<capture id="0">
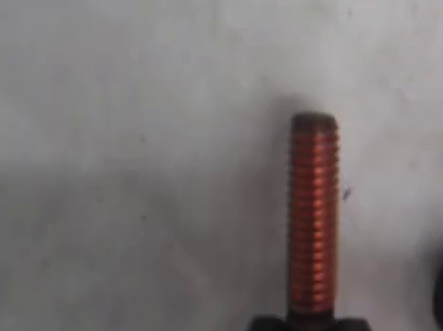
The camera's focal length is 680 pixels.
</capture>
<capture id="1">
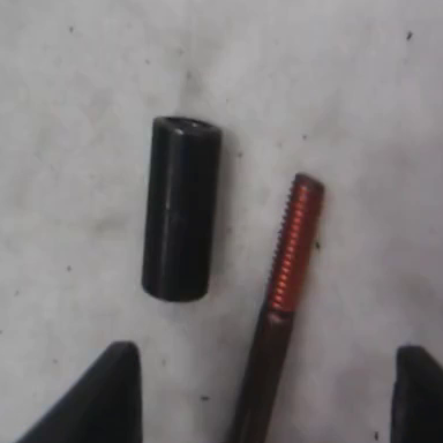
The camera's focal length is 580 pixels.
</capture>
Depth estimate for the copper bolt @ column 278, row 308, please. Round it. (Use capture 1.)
I'd say 0.14 m.
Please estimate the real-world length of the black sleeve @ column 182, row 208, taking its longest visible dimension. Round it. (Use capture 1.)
Roughly 0.04 m.
